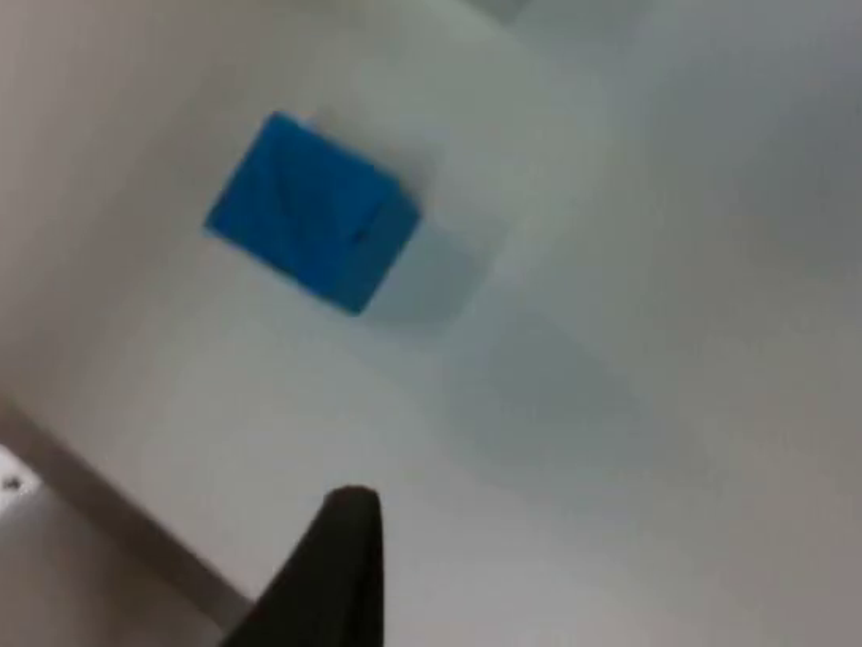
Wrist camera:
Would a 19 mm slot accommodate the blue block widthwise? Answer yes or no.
no
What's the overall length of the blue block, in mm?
around 65 mm
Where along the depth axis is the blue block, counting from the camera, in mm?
around 317 mm
